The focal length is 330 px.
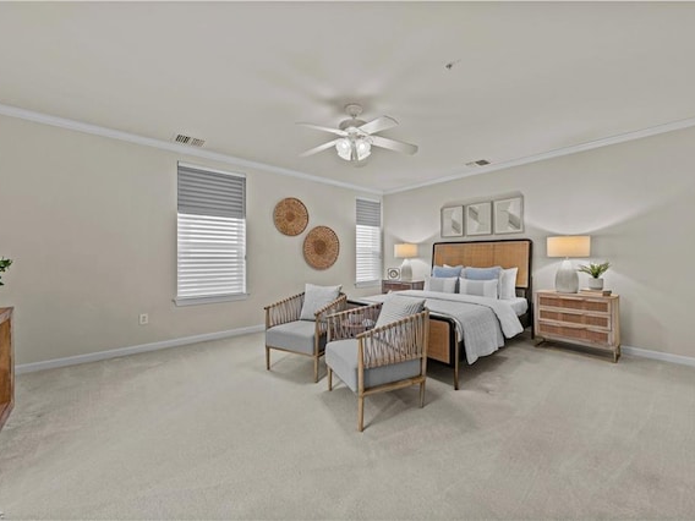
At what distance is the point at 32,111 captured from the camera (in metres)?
3.38

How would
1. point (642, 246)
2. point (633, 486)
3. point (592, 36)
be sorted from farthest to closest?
1. point (642, 246)
2. point (592, 36)
3. point (633, 486)

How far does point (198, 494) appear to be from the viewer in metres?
1.73

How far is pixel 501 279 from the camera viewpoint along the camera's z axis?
15.3 feet

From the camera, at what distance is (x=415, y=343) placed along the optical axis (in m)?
2.61

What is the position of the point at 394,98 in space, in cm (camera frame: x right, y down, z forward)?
(43, -148, 299)

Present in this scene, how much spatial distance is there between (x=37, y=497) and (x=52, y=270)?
264cm

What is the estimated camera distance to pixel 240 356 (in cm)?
399

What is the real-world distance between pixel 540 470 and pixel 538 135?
11.8ft

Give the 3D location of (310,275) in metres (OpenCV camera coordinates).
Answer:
(-0.65, 0.27, 5.84)

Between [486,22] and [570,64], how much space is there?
3.04 feet

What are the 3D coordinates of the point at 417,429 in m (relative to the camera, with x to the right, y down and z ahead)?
(0.50, 1.20, 2.32)

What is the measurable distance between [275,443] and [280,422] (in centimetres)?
27

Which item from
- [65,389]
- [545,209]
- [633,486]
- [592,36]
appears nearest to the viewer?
[633,486]

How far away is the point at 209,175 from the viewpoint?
15.4ft

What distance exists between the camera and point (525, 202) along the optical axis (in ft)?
16.1

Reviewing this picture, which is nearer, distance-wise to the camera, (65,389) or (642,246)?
(65,389)

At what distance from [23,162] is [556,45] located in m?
4.91

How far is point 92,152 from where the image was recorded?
378cm

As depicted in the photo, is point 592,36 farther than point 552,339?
No

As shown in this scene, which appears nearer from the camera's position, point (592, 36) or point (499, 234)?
point (592, 36)

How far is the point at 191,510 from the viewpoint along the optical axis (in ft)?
5.34

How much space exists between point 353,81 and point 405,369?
2.37 m
